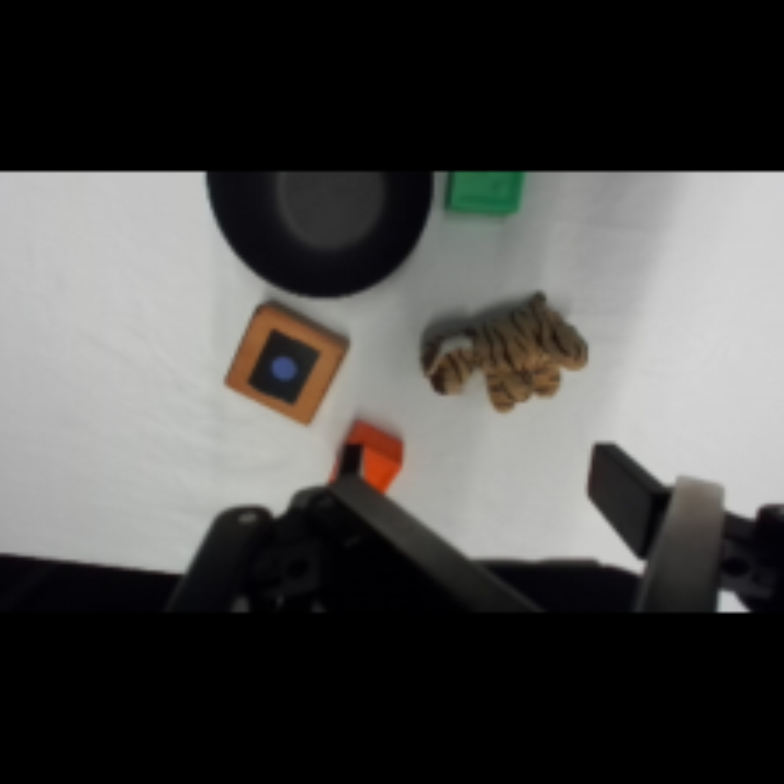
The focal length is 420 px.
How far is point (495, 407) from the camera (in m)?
0.423
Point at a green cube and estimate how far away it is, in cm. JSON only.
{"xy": [484, 190], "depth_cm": 33.3}
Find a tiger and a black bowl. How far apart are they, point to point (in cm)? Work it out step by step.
Tiger: pixel (509, 351), depth ≈ 35.9 cm
Black bowl: pixel (320, 229), depth ≈ 39.1 cm
Gap in the image plane ≈ 20.3 cm
Depth gap = 39.1 - 35.9 = 3.2 cm
Straight-line distance = √(gap in the image plane² + depth gap²) = √(20.3² + 3.2²) = 20.6 cm
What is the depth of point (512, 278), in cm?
40.0
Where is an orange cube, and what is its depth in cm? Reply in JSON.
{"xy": [372, 460], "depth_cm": 41.4}
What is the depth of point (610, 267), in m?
0.395
